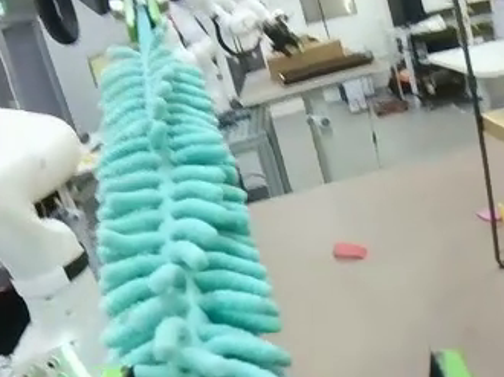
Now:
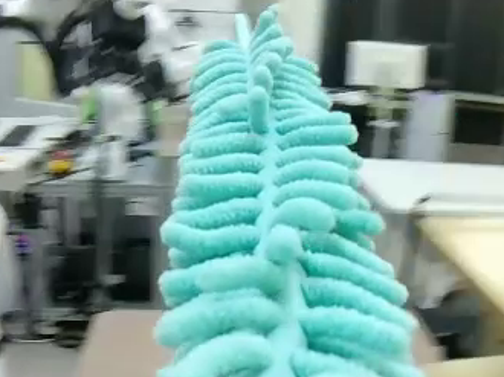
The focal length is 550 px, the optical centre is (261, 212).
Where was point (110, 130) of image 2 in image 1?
hidden
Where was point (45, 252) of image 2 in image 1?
hidden
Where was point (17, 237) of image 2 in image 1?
hidden
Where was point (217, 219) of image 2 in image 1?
moved
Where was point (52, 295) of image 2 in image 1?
hidden
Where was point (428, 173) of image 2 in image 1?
out of view
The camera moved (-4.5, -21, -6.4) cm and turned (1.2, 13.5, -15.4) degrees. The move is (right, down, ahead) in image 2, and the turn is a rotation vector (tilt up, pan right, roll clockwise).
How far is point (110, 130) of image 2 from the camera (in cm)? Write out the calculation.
In image 1: hidden, so can't triangulate
Depth by eye ≈ 212.6 cm
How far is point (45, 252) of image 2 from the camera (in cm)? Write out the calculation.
In image 1: hidden, so can't triangulate
Depth by eye ≈ 236.3 cm
